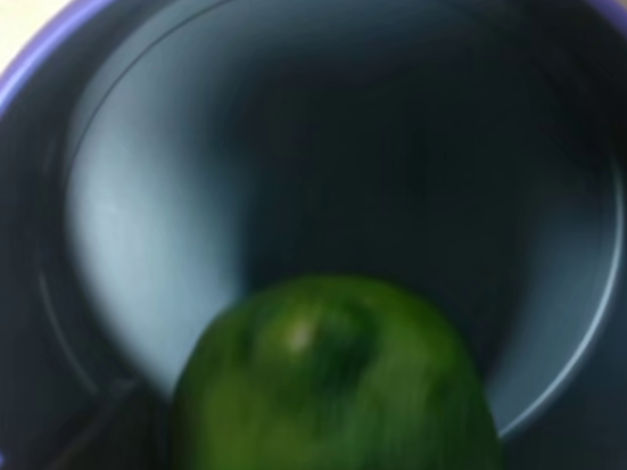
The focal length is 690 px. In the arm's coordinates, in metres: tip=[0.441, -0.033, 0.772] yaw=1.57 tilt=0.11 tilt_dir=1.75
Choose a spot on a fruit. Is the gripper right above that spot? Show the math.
Fruit: pixel (336, 409)
Where the gripper would land: (388, 421)
Gap right in the image ≈ -0.010 m
Gap up in the image ≈ 0.012 m
Image right, in the arm's axes = (cos(yaw), sin(yaw)) = (cos(1.57), sin(1.57)) = (0.001, 1.000)
Image up, in the arm's axes = (-sin(yaw), cos(yaw)) = (-1.000, 0.001)
Move = gap right × image right + gap up × image up = -0.010 × (0.001, 1.000) + 0.012 × (-1.000, 0.001) = (-0.012, -0.010) m
Target = tip + move = (0.441, -0.033) + (-0.012, -0.010) = (0.429, -0.043) m
Length of the move = √((-0.012)² + (-0.010)²) = 0.016 m
Lined up (within 0.02 m)? 0.016 < 0.02, so yes
